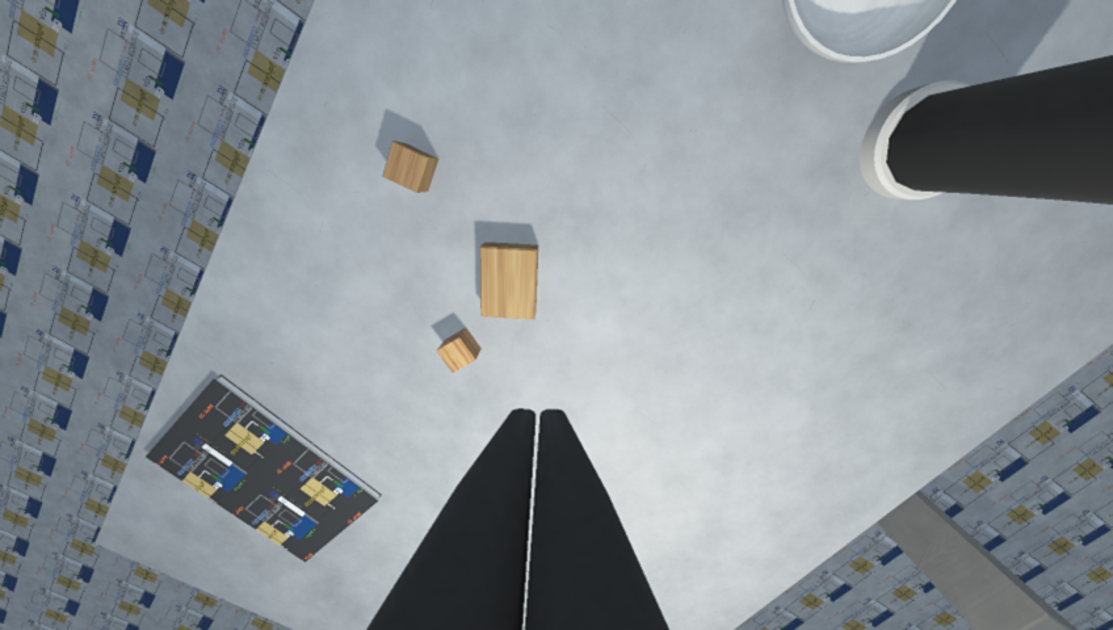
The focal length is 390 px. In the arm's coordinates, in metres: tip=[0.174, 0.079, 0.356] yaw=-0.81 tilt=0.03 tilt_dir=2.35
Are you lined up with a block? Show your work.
Block: at (508, 280)
Where the gripper would land: (556, 246)
Error right in the image ≈ -0.043 m
Error up in the image ≈ -0.028 m
Image right, in the arm's axes = (cos(yaw), sin(yaw)) = (cos(-0.81), sin(-0.81)) = (0.689, -0.724)
Image up, in the arm's axes = (-sin(yaw), cos(yaw)) = (0.724, 0.689)
Move = error right × image right + error up × image up = -0.043 × (0.689, -0.724) + (-0.028) × (0.724, 0.689) = (-0.050, 0.012) m
New position = tip + move = (0.174, 0.079) + (-0.050, 0.012) = (0.124, 0.091) m
Distance to move = √((-0.050)² + 0.012²) = 0.051 m
Lined up (within 0.02 m)? 0.051 ≥ 0.02, so no
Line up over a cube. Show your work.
Cube: at (458, 349)
Where the gripper would land: (556, 246)
Error right in the image ≈ -0.094 m
Error up in the image ≈ -0.099 m
Image right, in the arm's axes = (cos(yaw), sin(yaw)) = (cos(-0.81), sin(-0.81)) = (0.689, -0.724)
Image up, in the arm's axes = (-sin(yaw), cos(yaw)) = (0.724, 0.689)
Move = error right × image right + error up × image up = -0.094 × (0.689, -0.724) + (-0.099) × (0.724, 0.689) = (-0.136, 0.000) m
New position = tip + move = (0.174, 0.079) + (-0.136, 0.000) = (0.038, 0.079) m
Distance to move = √((-0.136)² + 0.000²) = 0.136 m
Lined up before moving (within 0.02 m)? 0.136 ≥ 0.02, so no
